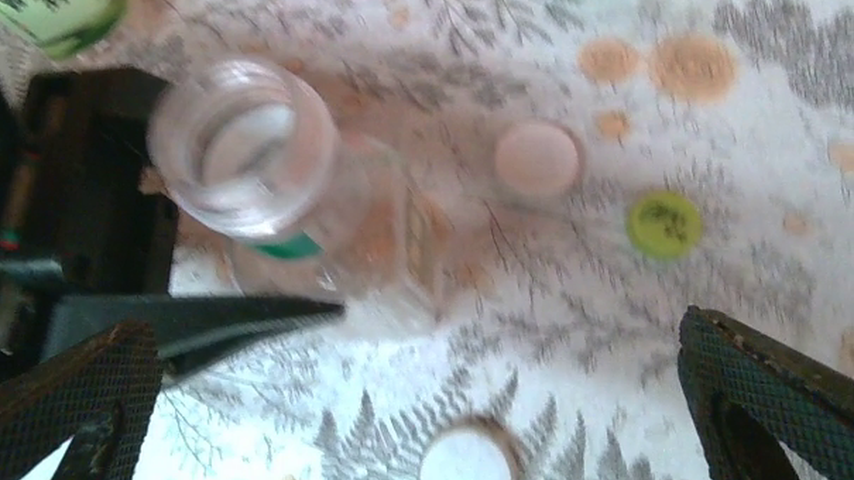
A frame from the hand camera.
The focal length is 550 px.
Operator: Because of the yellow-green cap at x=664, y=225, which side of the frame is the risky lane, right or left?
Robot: right
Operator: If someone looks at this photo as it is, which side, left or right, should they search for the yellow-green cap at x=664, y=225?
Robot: right
